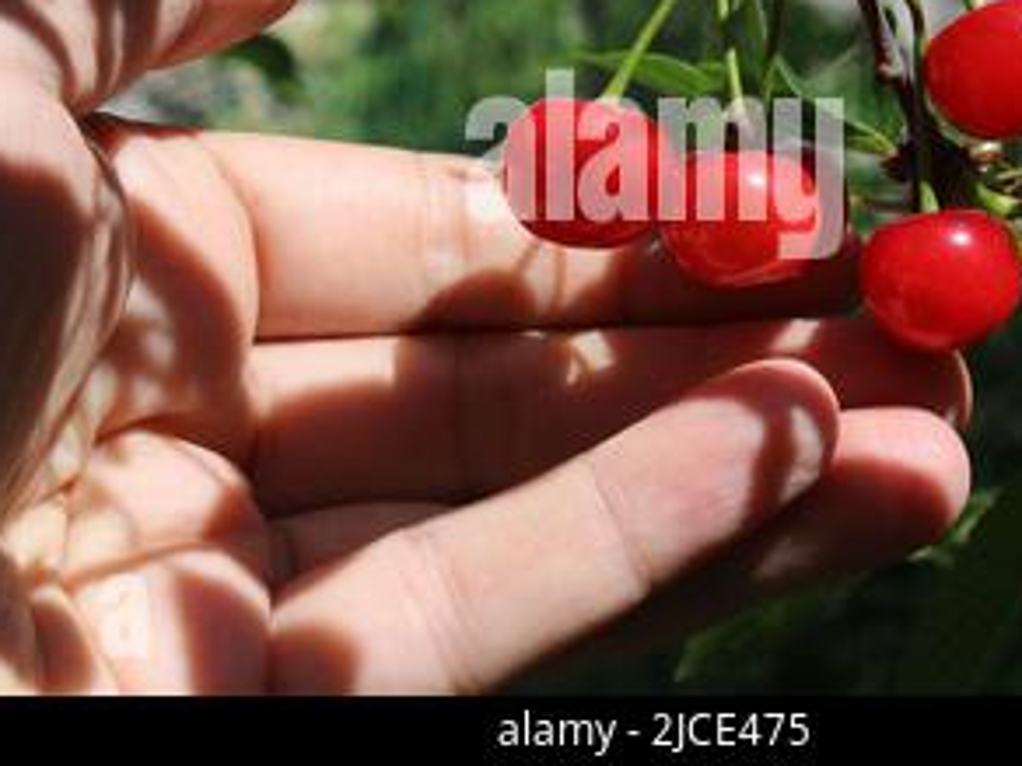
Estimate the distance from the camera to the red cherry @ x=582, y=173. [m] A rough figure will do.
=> It's roughly 0.35m from the lens.
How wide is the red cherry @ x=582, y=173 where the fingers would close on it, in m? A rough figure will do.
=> It measures about 0.02m.
